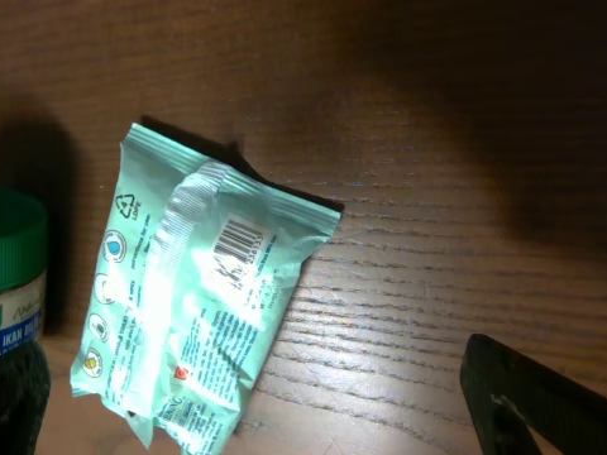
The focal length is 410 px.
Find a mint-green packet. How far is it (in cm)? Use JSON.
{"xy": [221, 235], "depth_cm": 14.2}
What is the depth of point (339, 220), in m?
0.143
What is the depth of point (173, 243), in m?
0.147
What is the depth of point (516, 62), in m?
0.113
